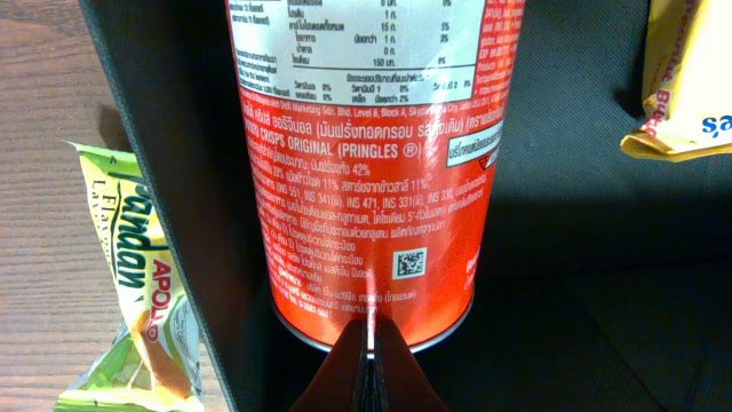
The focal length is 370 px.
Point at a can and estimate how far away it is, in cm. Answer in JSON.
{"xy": [374, 78], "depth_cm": 7.0}
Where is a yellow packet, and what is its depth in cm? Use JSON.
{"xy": [684, 133], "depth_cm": 11.4}
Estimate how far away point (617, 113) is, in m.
0.14
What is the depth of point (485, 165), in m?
0.09
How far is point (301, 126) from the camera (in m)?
0.08
